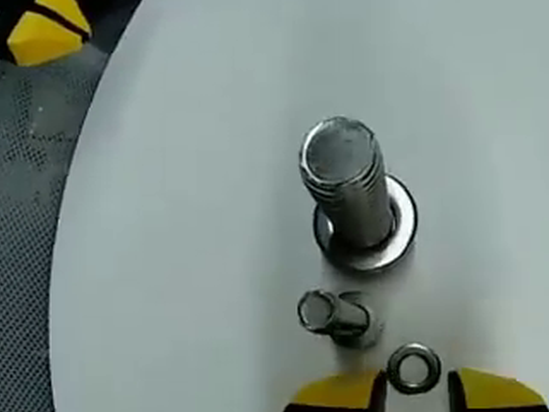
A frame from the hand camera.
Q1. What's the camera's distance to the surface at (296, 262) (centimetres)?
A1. That's 14.4 centimeters.

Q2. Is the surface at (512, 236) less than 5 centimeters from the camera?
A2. no

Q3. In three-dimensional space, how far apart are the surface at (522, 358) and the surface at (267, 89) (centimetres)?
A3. I get 17.0 centimeters.

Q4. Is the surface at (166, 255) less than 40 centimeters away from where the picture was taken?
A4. yes

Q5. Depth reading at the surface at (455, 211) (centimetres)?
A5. Approximately 12.8 centimeters.

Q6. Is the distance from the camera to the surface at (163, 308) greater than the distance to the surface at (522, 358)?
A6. yes

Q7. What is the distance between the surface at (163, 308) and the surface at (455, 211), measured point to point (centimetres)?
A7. 13.6 centimeters

